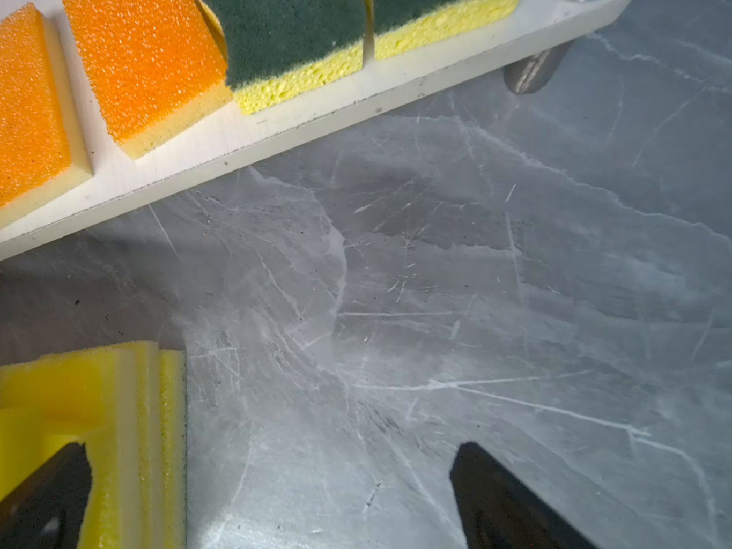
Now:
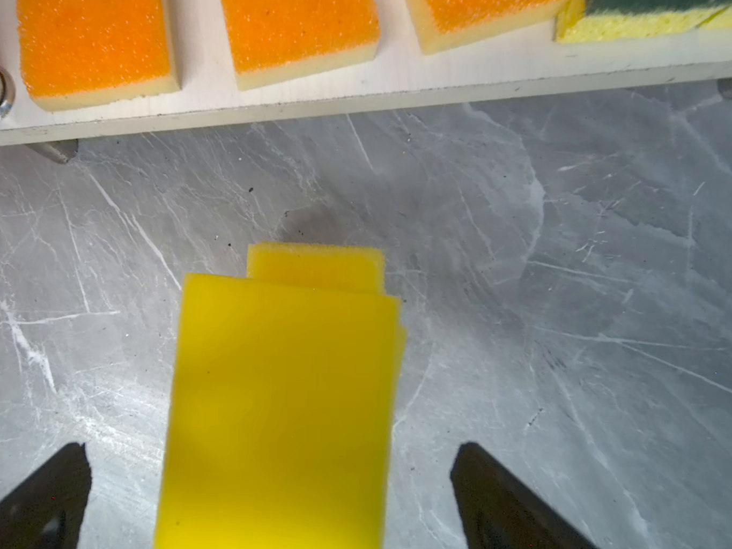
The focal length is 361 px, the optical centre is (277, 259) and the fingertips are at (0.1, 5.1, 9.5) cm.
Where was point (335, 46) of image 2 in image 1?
[34, 181]
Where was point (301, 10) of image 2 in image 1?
[8, 160]
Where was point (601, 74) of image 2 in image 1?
[291, 130]
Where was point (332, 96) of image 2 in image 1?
[63, 217]
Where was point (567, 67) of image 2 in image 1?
[258, 133]
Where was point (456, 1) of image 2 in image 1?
[121, 116]
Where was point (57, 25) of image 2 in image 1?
out of view
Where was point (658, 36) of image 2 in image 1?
[336, 80]
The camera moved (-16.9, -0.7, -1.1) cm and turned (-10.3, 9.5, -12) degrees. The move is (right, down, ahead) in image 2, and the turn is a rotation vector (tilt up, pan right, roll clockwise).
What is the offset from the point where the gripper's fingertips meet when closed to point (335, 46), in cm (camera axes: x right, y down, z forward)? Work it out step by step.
In image 1: (34, 181)
Lens distortion: small
Corrected for the turn = (34, 181) rotated by (10.3, -9.5, 12) degrees = (-54, 24)
Shift in x = -54 − 335 = -389 px
Pixels from centre = -54 − 277 = -331 px
Depth = (focal length × move right − pixels from centre × move ahead) / shift = (361 × (-16.9) − (-331) × (-1.1)) / (-389) = (-6100.9 − 364.1) / (-389) = -6465 / (-389) = 16.6 cm
Right of the camera ≈ 2.7 cm
Down from the camera ≈ -9.1 cm
Offset = (right, down, depth) − fingertips = (2.7, -9.1, 16.6) − (0.1, 5.1, 9.5) = (2.6, -14.2, 7.1) cm
Between the fingers? no
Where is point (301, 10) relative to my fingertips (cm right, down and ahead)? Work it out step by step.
In image 1: (8, 160)
Lens distortion: small
Corrected for the turn = (8, 160) rotated by (10.3, -9.5, 12) degrees = (-89, -15)
Shift in x = -89 − 301 = -390 px
Pixels from centre = -89 − 277 = -366 px
Depth = (focal length × move right − pixels from centre × move ahead) / shift = (361 × (-16.9) − (-366) × (-1.1)) / (-390) = (-6100.9 − 402.6) / (-390) = -6503.5 / (-390) = 16.7 cm
Right of the camera ≈ 1.1 cm
Down from the camera ≈ -10.8 cm
Offset = (right, down, depth) − fingertips = (1.1, -10.8, 16.7) − (0.1, 5.1, 9.5) = (1.0, -15.9, 7.2) cm
Between the fingers? no
